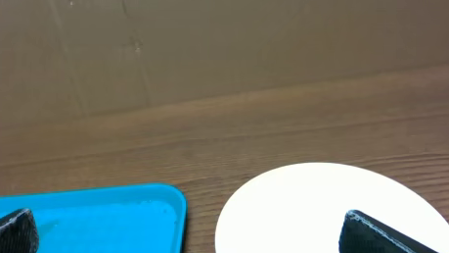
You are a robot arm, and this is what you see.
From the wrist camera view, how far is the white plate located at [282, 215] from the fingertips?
256 millimetres
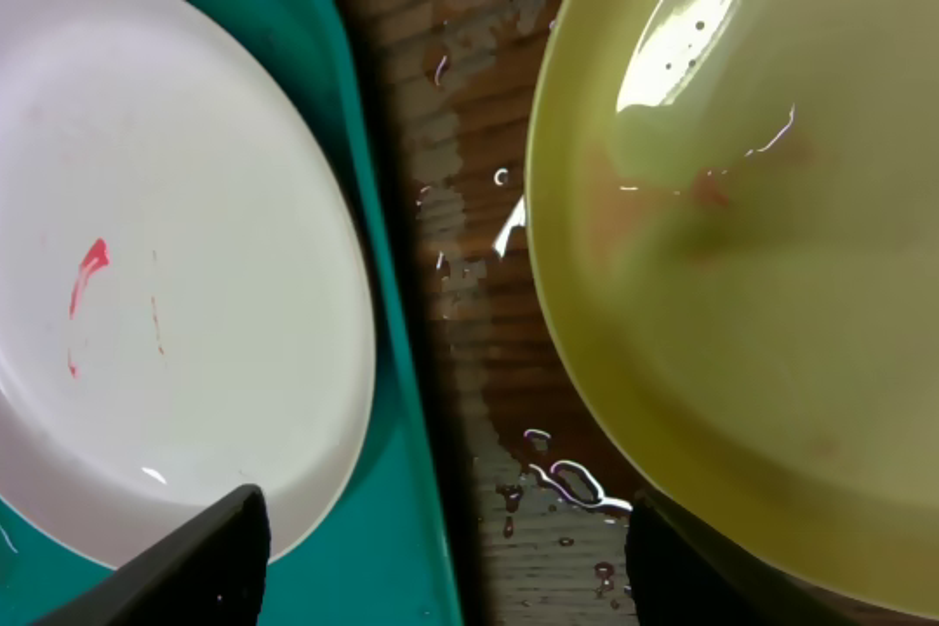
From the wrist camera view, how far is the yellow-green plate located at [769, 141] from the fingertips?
109 millimetres
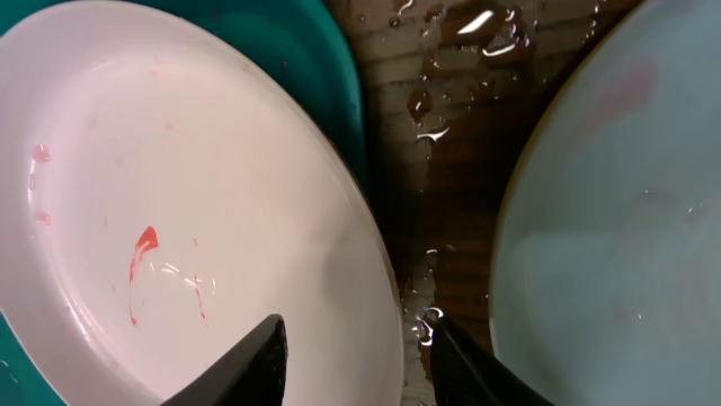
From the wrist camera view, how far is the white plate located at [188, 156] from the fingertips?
90 millimetres
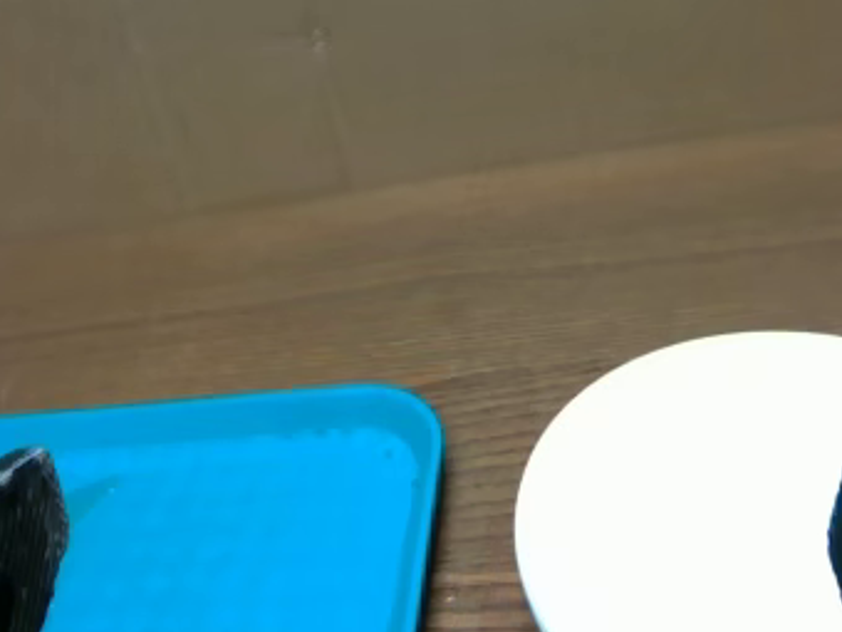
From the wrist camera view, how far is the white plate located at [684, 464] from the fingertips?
256 millimetres
